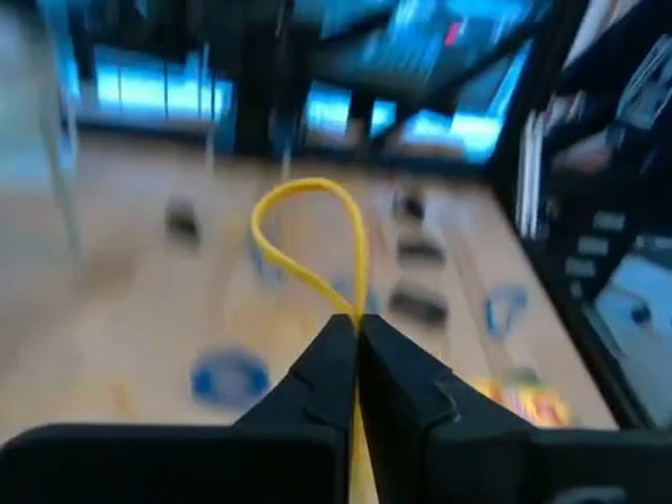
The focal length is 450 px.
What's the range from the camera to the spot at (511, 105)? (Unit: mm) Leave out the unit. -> 610
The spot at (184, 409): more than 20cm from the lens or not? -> yes
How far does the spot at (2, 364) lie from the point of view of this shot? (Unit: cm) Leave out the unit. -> 32.1
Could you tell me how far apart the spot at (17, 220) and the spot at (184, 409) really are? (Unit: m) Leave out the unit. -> 0.307
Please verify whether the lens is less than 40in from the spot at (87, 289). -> yes
